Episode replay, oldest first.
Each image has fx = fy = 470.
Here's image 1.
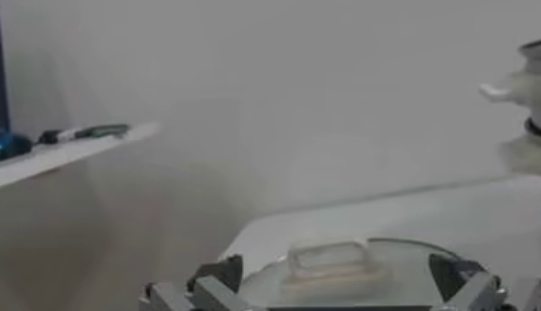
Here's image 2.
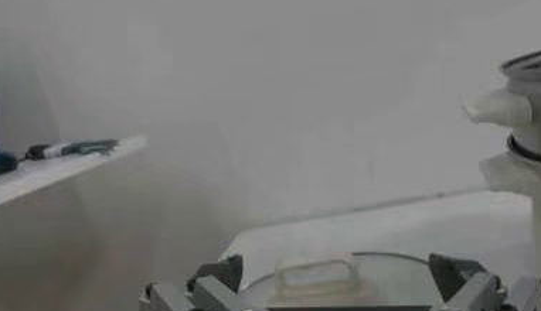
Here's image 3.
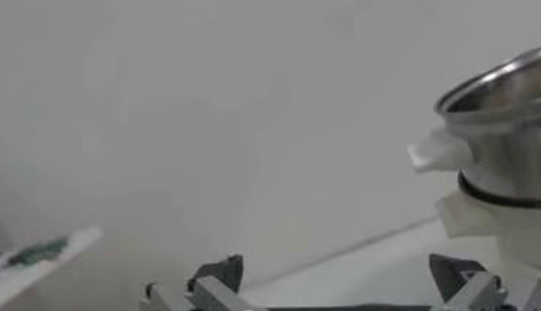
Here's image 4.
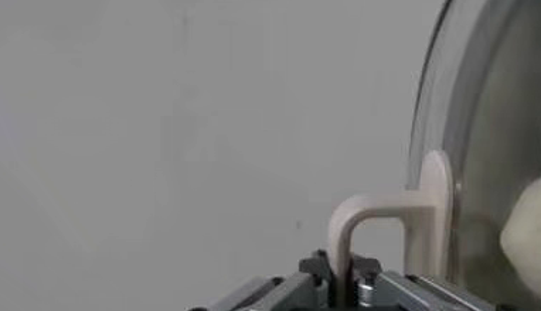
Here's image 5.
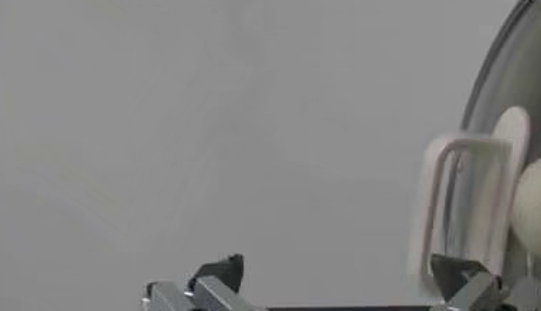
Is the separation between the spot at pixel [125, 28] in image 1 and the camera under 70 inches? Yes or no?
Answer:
Yes.
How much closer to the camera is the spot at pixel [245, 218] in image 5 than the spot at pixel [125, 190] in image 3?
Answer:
8.3 inches.
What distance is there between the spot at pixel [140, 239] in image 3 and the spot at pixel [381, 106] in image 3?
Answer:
18.4 inches.
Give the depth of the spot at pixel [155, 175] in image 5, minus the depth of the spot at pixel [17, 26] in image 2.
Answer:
-10.5 inches.
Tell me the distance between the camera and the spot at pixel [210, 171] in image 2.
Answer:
33.5 inches.
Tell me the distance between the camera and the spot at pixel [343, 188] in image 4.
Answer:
21.2 inches.
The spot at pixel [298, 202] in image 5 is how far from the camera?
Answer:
23.6 inches.
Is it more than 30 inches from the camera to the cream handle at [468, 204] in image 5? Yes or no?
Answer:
No.
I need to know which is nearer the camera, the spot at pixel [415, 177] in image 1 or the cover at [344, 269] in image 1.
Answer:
The cover at [344, 269] in image 1.
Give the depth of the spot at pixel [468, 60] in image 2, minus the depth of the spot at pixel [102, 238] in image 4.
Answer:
5.3 inches.
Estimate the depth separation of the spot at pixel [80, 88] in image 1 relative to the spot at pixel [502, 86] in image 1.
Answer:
20.3 inches.
